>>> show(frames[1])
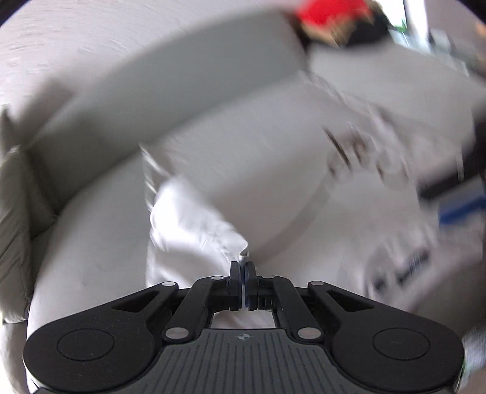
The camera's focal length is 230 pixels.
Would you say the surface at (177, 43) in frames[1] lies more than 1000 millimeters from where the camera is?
nope
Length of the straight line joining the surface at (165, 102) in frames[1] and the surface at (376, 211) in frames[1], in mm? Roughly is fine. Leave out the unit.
532
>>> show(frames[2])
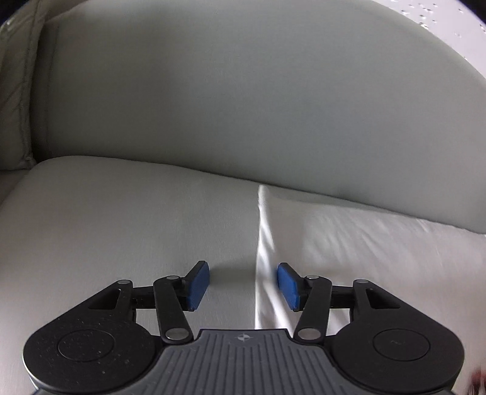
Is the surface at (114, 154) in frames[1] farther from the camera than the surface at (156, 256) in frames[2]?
yep
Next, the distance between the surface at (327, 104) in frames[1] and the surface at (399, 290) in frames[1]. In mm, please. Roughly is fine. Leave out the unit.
386
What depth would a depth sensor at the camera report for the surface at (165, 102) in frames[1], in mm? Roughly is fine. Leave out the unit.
500
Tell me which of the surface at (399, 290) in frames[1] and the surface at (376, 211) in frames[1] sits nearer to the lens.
surface at (399, 290) in frames[1]
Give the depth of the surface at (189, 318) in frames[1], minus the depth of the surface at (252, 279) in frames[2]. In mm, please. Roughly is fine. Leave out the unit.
-109
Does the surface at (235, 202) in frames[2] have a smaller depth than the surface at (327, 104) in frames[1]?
yep
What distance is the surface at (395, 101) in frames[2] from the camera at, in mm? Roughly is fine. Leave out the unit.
202
